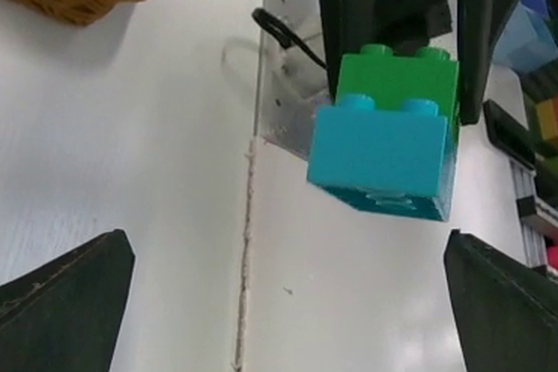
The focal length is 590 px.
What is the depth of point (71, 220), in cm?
34.6
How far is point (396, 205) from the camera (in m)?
0.158
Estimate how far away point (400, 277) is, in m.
0.576
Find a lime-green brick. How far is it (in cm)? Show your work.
Location: (378, 74)
Edges: (343, 58), (458, 96)
Span in the image = √((458 - 343)² + (96 - 58)²) = 121 px
True span ≈ 3.3 cm
Distance from the camera = focal length × true span / span in the image = 590 × 3.3 / 121 = 16.1 cm
